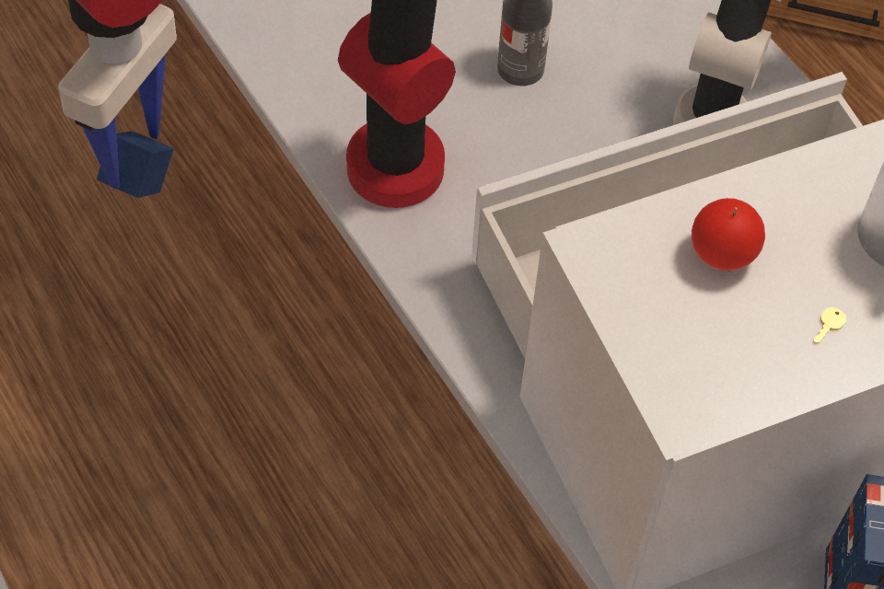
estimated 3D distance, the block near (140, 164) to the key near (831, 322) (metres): 0.67
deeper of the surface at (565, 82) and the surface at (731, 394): surface at (565, 82)
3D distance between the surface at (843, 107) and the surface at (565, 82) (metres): 0.35
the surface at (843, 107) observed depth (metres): 1.91
